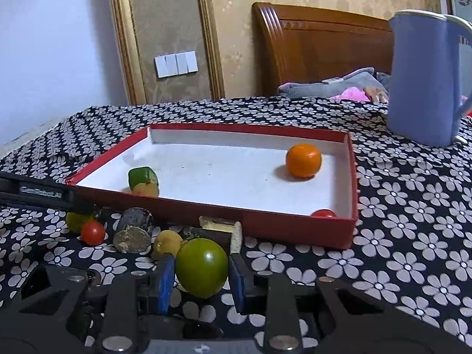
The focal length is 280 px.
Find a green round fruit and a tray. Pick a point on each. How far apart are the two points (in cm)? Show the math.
Green round fruit: at (200, 263), depth ≈ 12.6 cm
Tray: at (225, 171), depth ≈ 35.3 cm
Gap in the image plane ≈ 6.7 cm
Depth gap = 35.3 - 12.6 = 22.7 cm
Distance = sqrt(gap in the image plane^2 + depth gap^2) = sqrt(6.7^2 + 22.7^2) = 23.7 cm
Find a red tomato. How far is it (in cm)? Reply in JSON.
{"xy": [93, 231], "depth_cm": 25.8}
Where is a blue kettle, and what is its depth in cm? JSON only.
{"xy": [426, 109], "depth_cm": 34.4}
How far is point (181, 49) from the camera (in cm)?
105.7
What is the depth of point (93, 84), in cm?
106.2
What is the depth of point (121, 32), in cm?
93.3
